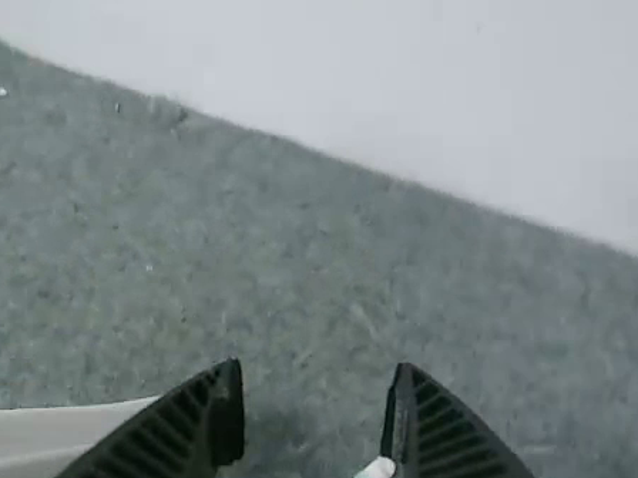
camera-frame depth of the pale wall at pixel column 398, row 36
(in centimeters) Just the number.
39.1
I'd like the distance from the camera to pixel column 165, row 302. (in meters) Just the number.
0.418
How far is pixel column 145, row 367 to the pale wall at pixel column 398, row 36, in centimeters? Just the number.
25.2
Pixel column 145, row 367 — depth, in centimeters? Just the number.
38.7
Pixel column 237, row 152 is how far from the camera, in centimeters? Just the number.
50.7
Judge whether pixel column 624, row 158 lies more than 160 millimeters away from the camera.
Yes
